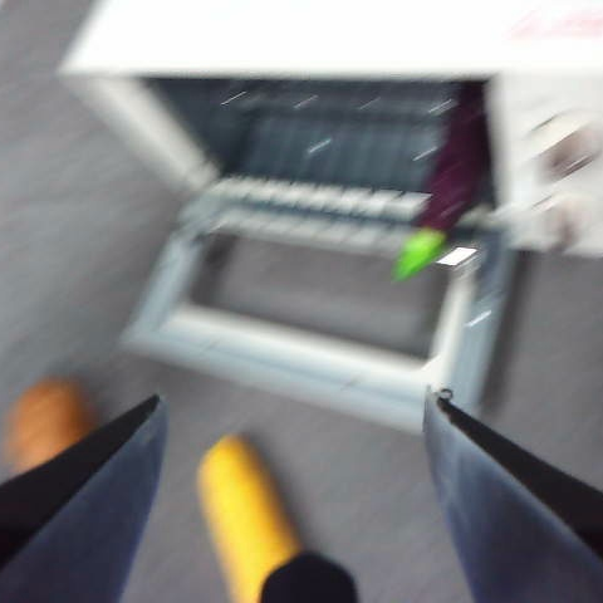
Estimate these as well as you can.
Aligning the claw with the eggplant at (452,176) in the tool frame takes 10cm to the right and 1cm up.
In the pointing direction, the distance still to close between the jaws and the eggplant at (452,176) is 25cm.
Centering the tool tip on the oven at (391,38) calls for a sideways translation of 5cm to the right.
